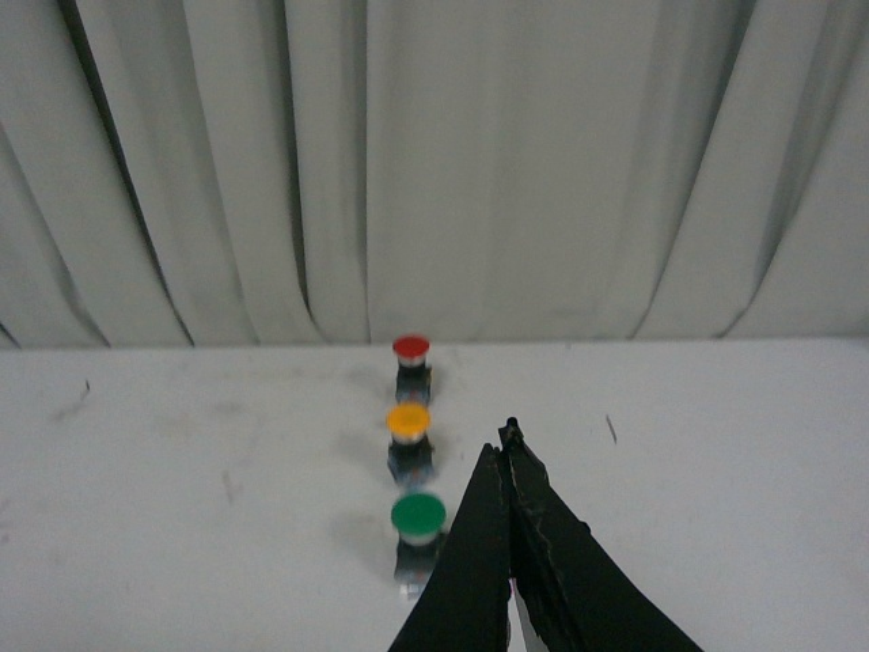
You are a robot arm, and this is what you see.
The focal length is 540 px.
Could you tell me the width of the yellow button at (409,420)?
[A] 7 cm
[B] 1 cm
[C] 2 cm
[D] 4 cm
[D] 4 cm
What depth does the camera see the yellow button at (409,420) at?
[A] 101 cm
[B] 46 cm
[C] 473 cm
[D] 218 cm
[B] 46 cm
